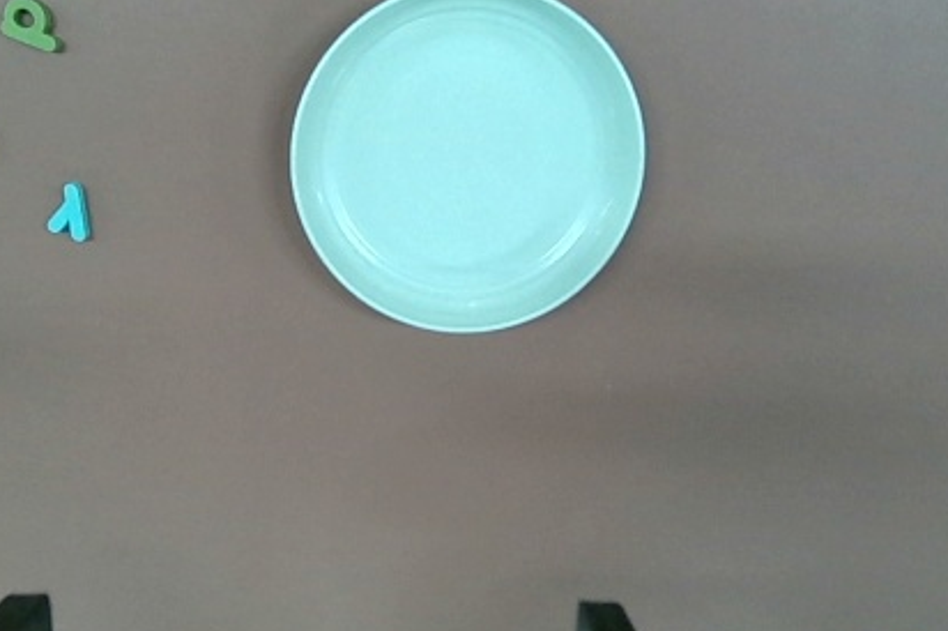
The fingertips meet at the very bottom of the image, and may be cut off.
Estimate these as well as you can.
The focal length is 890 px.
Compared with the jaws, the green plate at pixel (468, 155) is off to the right.
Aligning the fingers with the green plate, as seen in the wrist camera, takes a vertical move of 10.0 cm up.
